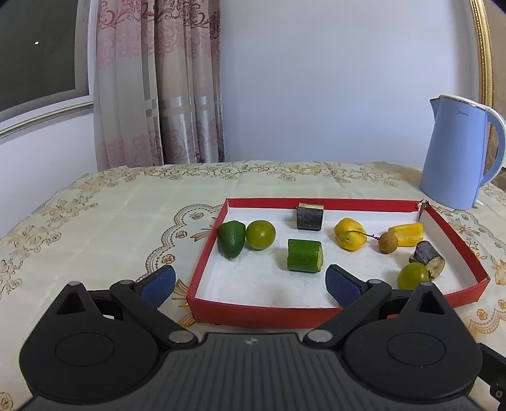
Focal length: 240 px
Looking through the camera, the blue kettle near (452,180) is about 0.350 meters away.
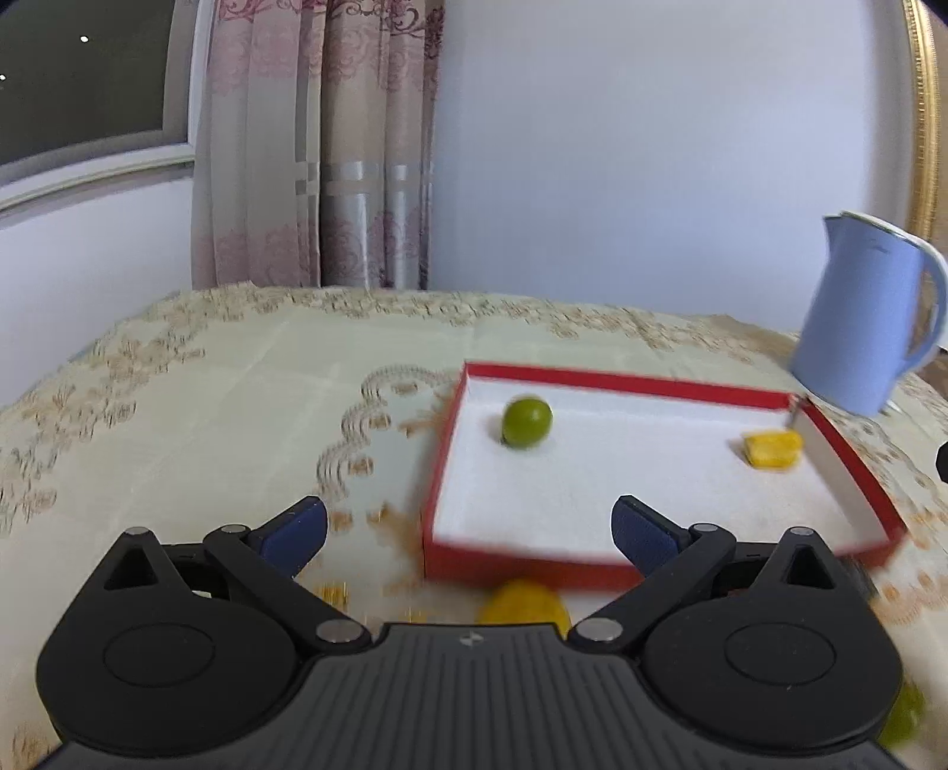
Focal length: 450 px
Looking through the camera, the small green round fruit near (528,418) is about 0.287 meters away.
